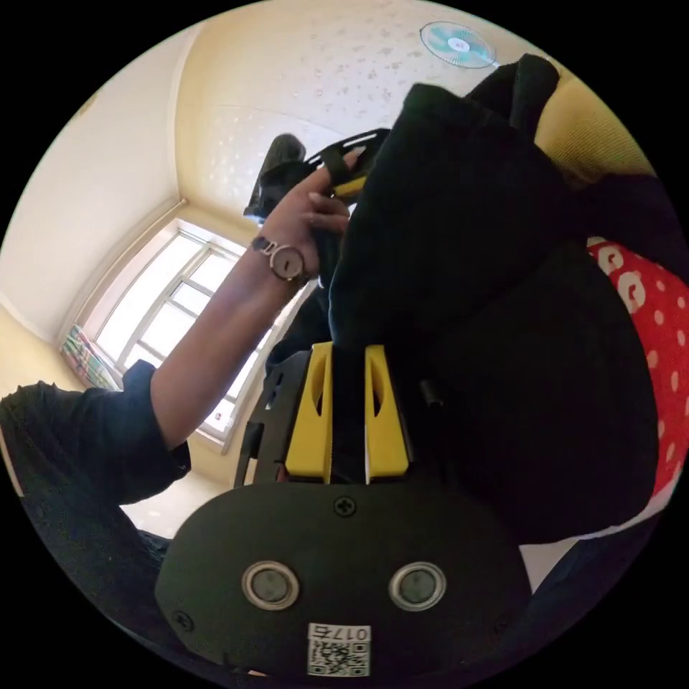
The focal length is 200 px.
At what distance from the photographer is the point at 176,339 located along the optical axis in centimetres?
162.0

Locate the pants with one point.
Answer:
(474, 273)

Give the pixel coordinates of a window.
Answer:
(165, 308)

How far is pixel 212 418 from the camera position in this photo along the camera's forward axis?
1.502 metres
